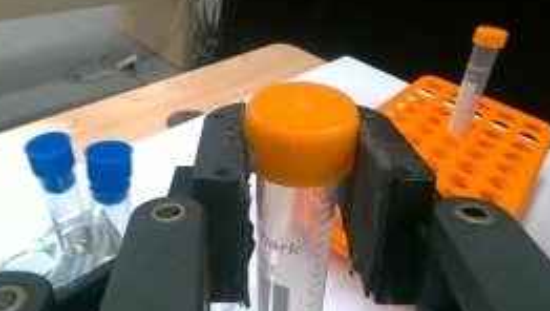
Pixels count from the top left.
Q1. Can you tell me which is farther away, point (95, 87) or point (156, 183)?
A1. Point (95, 87)

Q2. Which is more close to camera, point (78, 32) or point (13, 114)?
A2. Point (13, 114)

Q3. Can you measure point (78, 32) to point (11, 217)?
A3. Around 2.05 meters

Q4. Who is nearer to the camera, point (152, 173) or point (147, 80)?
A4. Point (152, 173)

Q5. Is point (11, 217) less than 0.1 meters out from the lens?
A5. No

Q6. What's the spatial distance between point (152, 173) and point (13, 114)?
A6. Around 1.39 meters

